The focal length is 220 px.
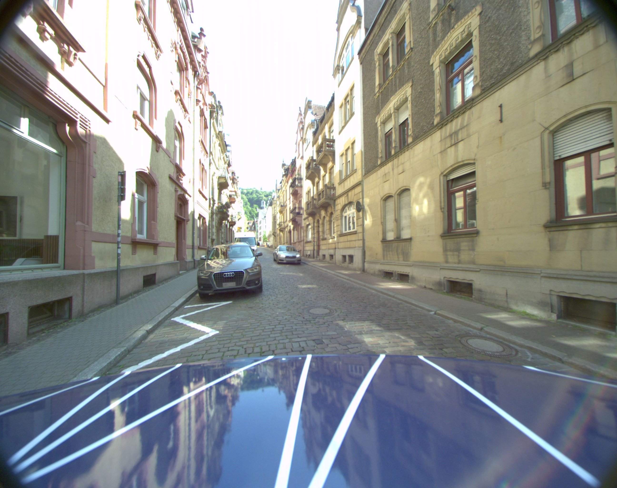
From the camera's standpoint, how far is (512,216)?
476cm

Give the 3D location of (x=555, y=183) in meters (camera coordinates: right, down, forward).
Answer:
(4.70, -1.20, 4.14)

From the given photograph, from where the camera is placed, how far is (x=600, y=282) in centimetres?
355

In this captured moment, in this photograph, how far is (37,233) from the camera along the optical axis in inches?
205

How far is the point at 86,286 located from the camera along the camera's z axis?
4.44 metres

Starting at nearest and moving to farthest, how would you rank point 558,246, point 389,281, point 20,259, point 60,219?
point 558,246
point 60,219
point 20,259
point 389,281

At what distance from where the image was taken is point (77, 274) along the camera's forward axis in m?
4.39

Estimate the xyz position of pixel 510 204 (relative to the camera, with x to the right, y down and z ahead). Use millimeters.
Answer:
(4463, -936, 4826)

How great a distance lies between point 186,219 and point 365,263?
9.52 m

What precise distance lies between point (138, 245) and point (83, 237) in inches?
76.6

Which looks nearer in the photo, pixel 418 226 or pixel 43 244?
pixel 43 244

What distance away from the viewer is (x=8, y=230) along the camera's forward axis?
16.4 feet

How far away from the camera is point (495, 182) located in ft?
16.8

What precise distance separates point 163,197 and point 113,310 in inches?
198

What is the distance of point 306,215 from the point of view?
20.2 m

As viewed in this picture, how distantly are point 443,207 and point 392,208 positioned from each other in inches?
109

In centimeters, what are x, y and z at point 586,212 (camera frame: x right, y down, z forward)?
(504, -62, 395)

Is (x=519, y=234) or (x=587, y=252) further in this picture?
(x=519, y=234)

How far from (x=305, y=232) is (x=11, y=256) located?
2017 centimetres

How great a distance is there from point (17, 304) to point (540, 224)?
900cm

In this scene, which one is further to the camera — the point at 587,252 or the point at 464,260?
the point at 464,260

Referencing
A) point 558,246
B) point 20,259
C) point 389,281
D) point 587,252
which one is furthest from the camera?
point 389,281

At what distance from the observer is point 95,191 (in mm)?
4879
